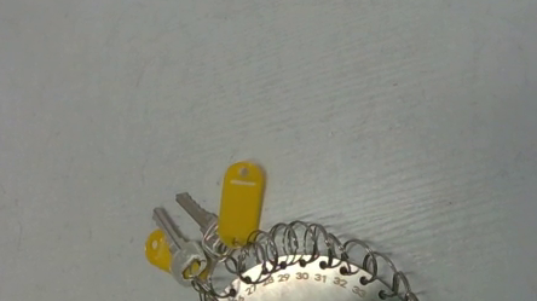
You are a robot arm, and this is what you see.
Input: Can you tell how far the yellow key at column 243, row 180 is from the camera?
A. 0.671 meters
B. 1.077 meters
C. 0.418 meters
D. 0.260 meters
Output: D
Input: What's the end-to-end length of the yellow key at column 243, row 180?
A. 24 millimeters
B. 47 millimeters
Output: B
